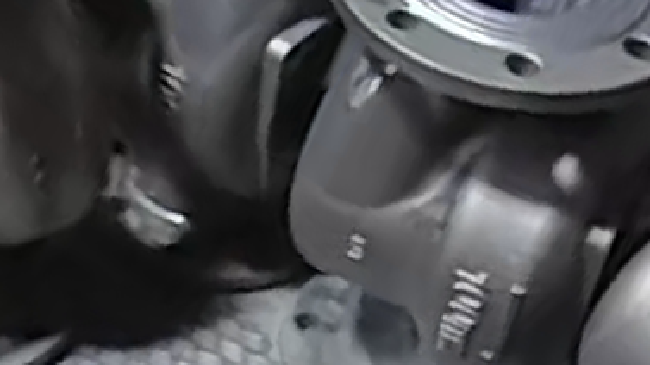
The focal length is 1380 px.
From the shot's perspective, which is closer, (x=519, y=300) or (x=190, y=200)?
(x=519, y=300)

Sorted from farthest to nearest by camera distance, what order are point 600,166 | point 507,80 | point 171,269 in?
point 171,269, point 600,166, point 507,80

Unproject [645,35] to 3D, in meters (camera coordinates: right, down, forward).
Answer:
(0.179, -0.083, 0.790)

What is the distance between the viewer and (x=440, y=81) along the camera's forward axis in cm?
75.8

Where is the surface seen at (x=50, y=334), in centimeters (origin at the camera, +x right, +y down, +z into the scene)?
(-20.9, 11.7, 104.6)

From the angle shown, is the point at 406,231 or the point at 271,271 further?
the point at 271,271

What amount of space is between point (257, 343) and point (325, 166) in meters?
0.239

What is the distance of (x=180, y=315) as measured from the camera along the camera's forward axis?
3.548ft

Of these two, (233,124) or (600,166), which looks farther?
(233,124)

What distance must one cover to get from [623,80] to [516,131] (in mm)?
85

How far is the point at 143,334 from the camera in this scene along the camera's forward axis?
3.514 ft

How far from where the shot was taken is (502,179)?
84.6 cm

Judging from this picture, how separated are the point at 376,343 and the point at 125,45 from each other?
29.5 cm

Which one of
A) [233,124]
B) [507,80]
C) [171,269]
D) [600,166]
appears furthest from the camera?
[171,269]

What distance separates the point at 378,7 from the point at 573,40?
10.8 centimetres

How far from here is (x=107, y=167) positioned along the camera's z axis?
1.128 m

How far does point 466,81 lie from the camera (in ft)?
2.461

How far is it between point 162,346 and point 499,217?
13.69 inches

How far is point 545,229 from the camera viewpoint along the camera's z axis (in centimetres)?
81.5

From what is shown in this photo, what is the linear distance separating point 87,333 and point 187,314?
0.080m

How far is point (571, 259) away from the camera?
834 millimetres

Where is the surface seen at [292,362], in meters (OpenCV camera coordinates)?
(-0.025, 0.136, 1.054)

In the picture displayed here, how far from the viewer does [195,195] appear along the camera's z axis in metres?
1.127
